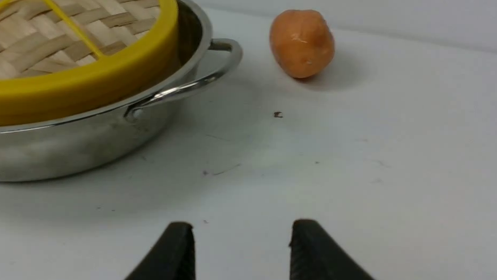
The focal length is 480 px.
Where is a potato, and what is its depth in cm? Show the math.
Location: (301, 38)
Endpoints: (285, 10), (317, 73)
Size in the image = sqrt((317 - 285)^2 + (73 - 10)^2) = 71 px
True size ≈ 6.2 cm
Distance from the camera = focal length * true size / size in the image = 480 * 6.2 / 71 = 41.9 cm
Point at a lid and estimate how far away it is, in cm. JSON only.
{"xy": [72, 21], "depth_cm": 33.1}
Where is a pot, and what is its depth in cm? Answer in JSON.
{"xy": [56, 148], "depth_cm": 29.7}
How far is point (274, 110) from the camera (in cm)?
41.1
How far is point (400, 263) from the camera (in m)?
0.288
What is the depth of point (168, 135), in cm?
38.4
